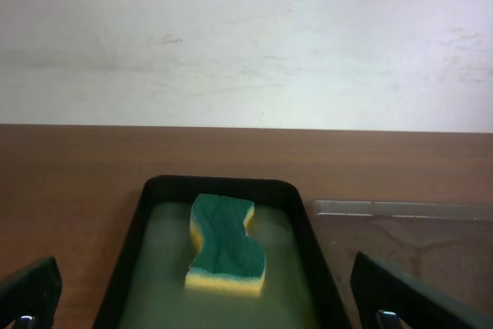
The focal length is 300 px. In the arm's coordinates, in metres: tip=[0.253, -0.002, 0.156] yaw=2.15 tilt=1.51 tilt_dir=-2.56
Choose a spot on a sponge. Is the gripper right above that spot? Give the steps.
Sponge: at (228, 265)
Where the gripper would land: below the image
Error right in the image: about 0.024 m
Error up in the image: about 0.126 m
Image right, in the arm's axes = (cos(yaw), sin(yaw)) = (cos(2.15), sin(2.15)) = (-0.547, 0.837)
Image up, in the arm's axes = (-sin(yaw), cos(yaw)) = (-0.837, -0.547)
Move = error right * image right + error up * image up = 0.024 * (-0.547, 0.837) + 0.126 * (-0.837, -0.547) = (-0.119, -0.049) m
Target = tip + move = (0.253, -0.002) + (-0.119, -0.049) = (0.134, -0.051) m
Distance to move = sqrt((-0.119)^2 + (-0.049)^2) = 0.129 m
Lined up (within 0.02 m)? 0.129 >= 0.02, so no
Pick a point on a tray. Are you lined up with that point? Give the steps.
Tray: at (149, 302)
Where the gripper would land: below the image
Error right in the image: about -0.046 m
Error up in the image: about 0.101 m
Image right, in the arm's axes = (cos(yaw), sin(yaw)) = (cos(2.15), sin(2.15)) = (-0.547, 0.837)
Image up, in the arm's axes = (-sin(yaw), cos(yaw)) = (-0.837, -0.547)
Move = error right * image right + error up * image up = -0.046 * (-0.547, 0.837) + 0.101 * (-0.837, -0.547) = (-0.059, -0.094) m
Target = tip + move = (0.253, -0.002) + (-0.059, -0.094) = (0.194, -0.096) m
Distance to move = sqrt((-0.059)^2 + (-0.094)^2) = 0.111 m
Lined up (within 0.02 m)? 0.111 >= 0.02, so no
